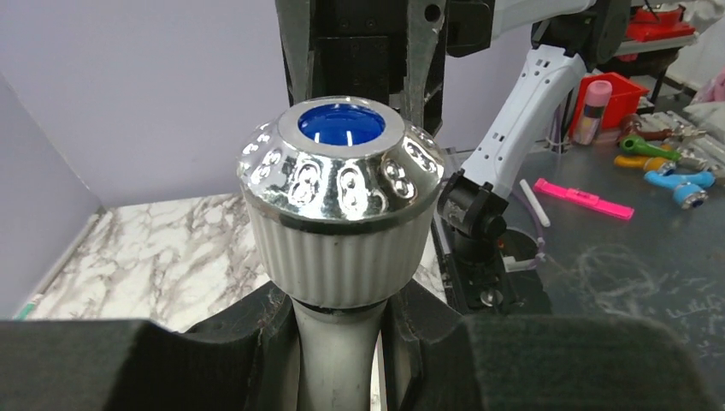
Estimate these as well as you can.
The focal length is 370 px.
Q: Camera-to-surface at (469, 295) range? Reply in plain English.
A: Roughly 20.9 inches.
Q: quick q: the surface at (280, 370) farther from cam than the surface at (142, 183)?
A: Nope
Q: Depth of the surface at (83, 96) from the viewer? Reply in plain English.
A: 28.0 inches from the camera.
Q: is the camera less than 9 inches away from the surface at (362, 357)
A: Yep
Q: Which is nearest the camera out of the surface at (37, 176) and the surface at (686, 85)? Reply in plain English.
A: The surface at (37, 176), it seems.
Q: Distance between the surface at (469, 295) and the surface at (280, 370) please
Reply in plain English.
A: Straight line: 19.4 inches.
